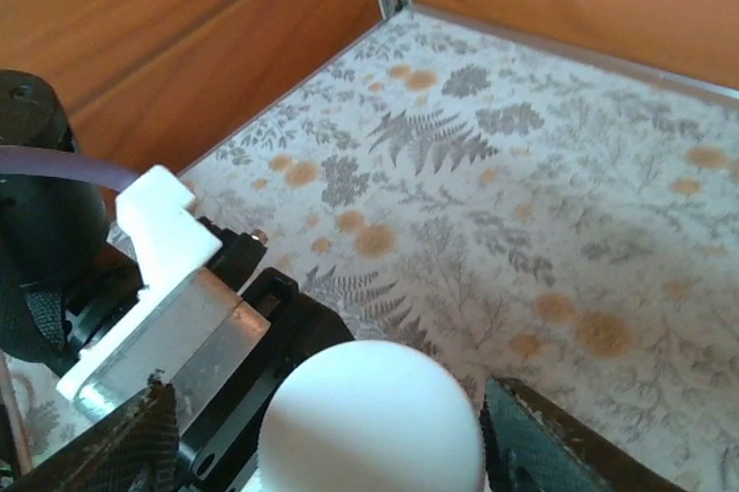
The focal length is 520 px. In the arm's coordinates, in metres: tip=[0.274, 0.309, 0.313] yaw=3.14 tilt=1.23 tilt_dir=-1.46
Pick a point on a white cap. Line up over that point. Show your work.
White cap: at (370, 443)
Going straight down, the gripper lands at: (329, 407)
Error right in the image ≈ 0.008 m
Error up in the image ≈ -0.010 m
Image right, in the arm's axes = (cos(yaw), sin(yaw)) = (cos(3.14), sin(3.14)) = (-1.000, 0.002)
Image up, in the arm's axes = (-sin(yaw), cos(yaw)) = (-0.002, -1.000)
Move = error right · image right + error up · image up = 0.008 · (-1.000, 0.002) + (-0.010) · (-0.002, -1.000) = (-0.008, 0.010) m
Target = tip + move = (0.274, 0.309) + (-0.008, 0.010) = (0.266, 0.319) m
Length of the move = √((-0.008)² + 0.010²) = 0.013 m
Lined up before the move (within 0.02 m)? 0.013 < 0.02, so yes
